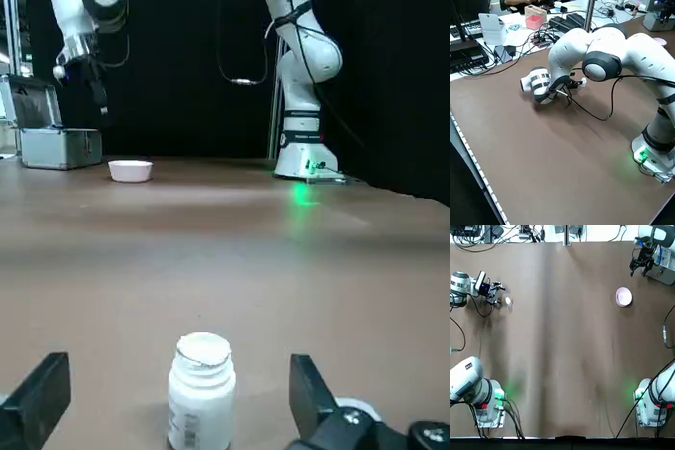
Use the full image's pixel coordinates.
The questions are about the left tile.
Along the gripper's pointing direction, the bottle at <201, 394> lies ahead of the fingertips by 1.6 cm.
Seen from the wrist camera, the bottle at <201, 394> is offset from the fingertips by 0.8 cm to the right.
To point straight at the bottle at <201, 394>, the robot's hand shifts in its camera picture down.
